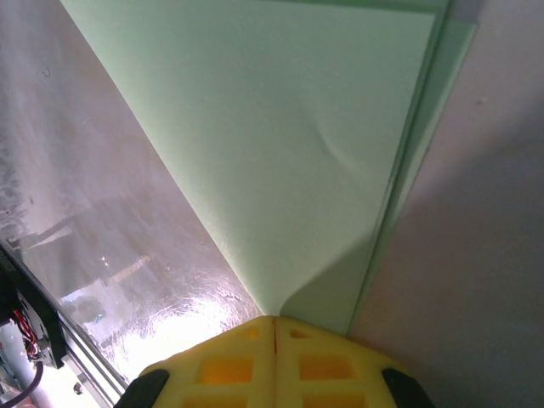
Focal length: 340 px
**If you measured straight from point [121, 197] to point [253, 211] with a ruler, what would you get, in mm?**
70mm.

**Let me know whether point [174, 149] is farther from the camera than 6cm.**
Yes.

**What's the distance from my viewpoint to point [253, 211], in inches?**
3.3in.

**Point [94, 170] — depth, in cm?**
13.5cm.

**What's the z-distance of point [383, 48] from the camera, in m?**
0.053m.

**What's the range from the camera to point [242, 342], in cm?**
7.5cm.

